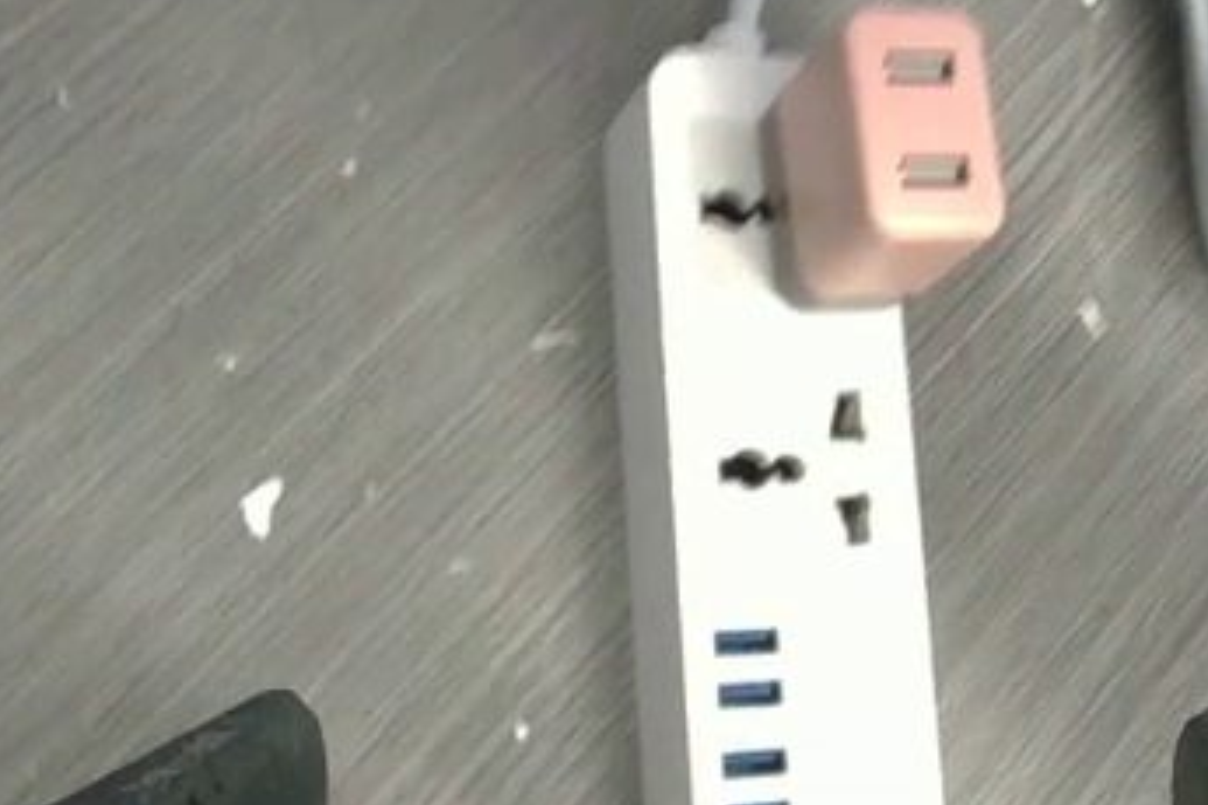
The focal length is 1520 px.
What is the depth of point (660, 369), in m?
0.28
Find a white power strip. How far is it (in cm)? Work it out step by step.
Location: (765, 393)
Endpoints: (629, 482), (916, 463)
Apparent size = sqrt((916 - 629)^2 + (482 - 463)^2) = 288 px
Real size ≈ 5.4 cm
Depth = focal length * real size / apparent size = 1520 * 5.4 / 288 = 28.5 cm
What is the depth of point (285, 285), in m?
0.28
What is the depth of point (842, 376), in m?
0.28
